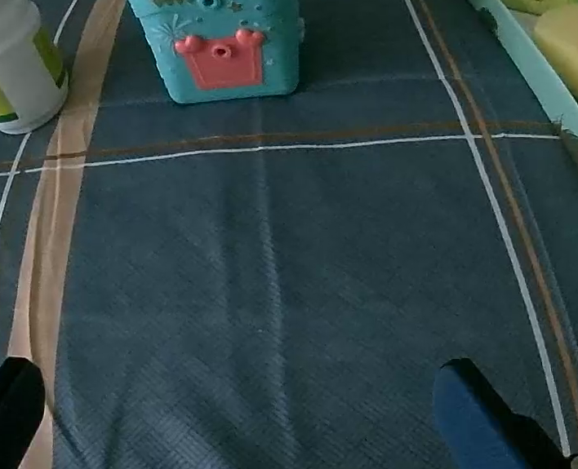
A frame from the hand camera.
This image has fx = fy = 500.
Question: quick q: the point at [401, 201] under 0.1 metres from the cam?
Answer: no

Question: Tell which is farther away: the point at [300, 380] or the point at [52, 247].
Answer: the point at [52, 247]

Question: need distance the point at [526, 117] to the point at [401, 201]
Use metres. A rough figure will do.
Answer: about 0.09 metres

